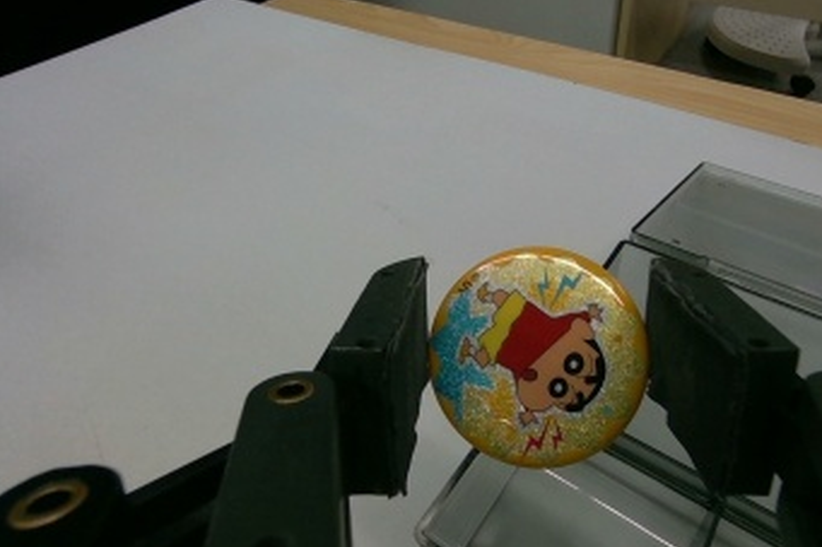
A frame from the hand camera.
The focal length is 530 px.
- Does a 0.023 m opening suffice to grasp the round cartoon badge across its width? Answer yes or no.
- no
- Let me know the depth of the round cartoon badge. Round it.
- 0.09 m
